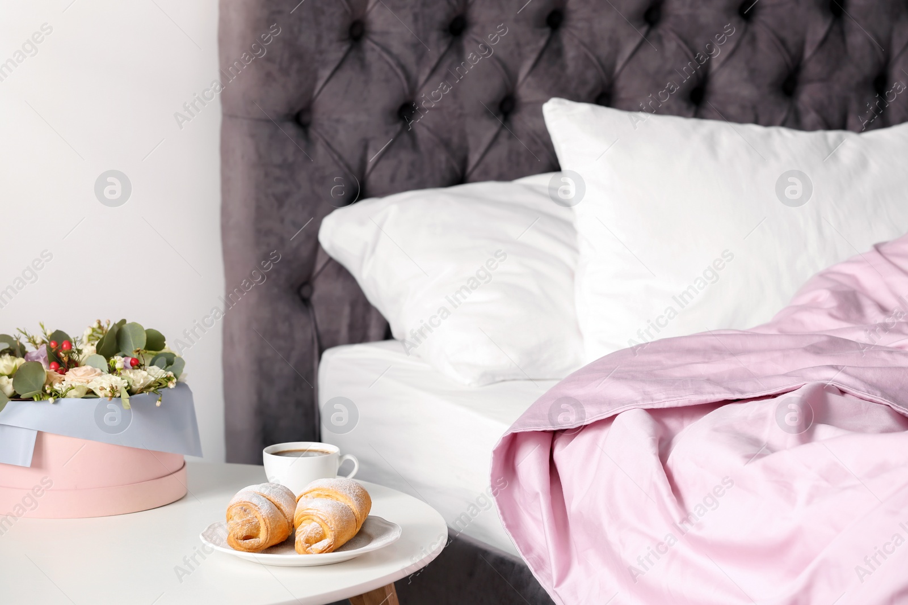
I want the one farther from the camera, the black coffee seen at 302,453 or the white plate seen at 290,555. black coffee
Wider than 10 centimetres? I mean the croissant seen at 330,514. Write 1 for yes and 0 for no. 0
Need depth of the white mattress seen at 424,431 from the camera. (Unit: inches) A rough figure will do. 58
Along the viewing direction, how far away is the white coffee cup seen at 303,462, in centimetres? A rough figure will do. 128
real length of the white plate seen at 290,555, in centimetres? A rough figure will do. 19
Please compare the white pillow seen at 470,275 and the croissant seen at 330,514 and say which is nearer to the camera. croissant
